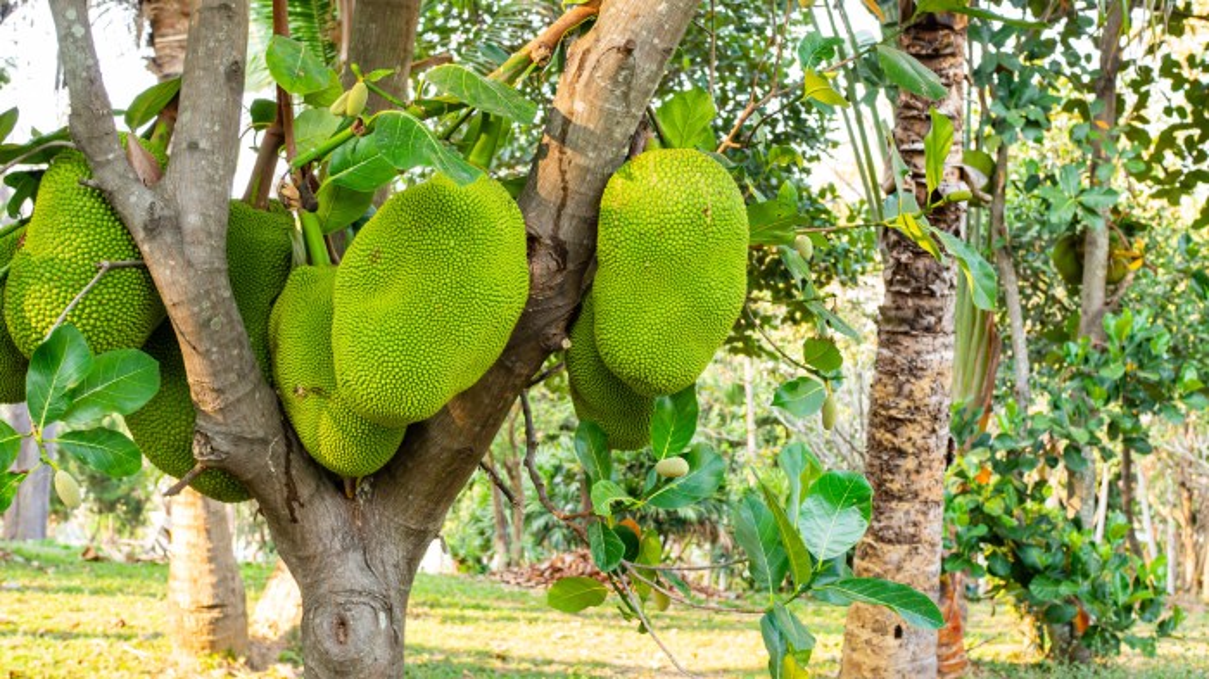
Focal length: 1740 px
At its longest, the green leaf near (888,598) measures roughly 17 cm.
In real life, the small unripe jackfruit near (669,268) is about 32 cm long.
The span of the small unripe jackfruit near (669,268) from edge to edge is 20 cm.
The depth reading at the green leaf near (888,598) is 223 cm.
